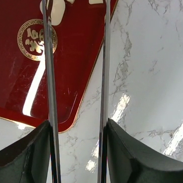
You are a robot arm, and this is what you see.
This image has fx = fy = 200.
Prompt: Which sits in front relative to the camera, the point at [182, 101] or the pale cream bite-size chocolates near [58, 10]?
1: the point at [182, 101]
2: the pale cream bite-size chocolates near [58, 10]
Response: 2: the pale cream bite-size chocolates near [58, 10]

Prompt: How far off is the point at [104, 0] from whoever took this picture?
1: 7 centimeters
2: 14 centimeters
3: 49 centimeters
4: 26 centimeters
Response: 4: 26 centimeters

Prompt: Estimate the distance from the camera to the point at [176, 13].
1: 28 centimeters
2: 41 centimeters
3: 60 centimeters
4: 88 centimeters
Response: 1: 28 centimeters

